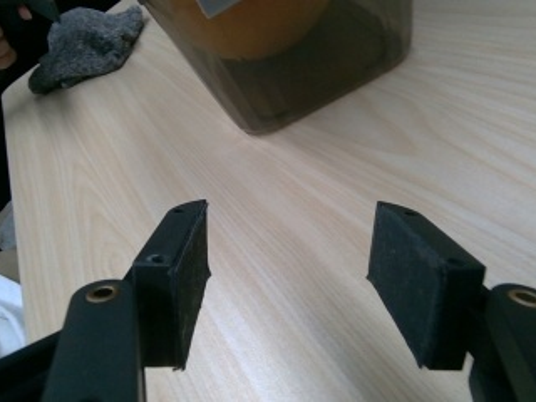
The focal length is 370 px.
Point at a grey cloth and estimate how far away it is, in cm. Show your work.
Pixel: (92, 37)
Edge pixels: (40, 59), (142, 22)
Apparent size = sqrt((142 - 40)**2 + (59 - 22)**2) = 109 px
Physical size ~ 13.6 cm
Distance = focal length * physical size / apparent size = 370 * 13.6 / 109 = 46.2 cm
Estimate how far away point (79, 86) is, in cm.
44.2
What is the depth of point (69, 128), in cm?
38.3
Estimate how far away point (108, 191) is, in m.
0.281
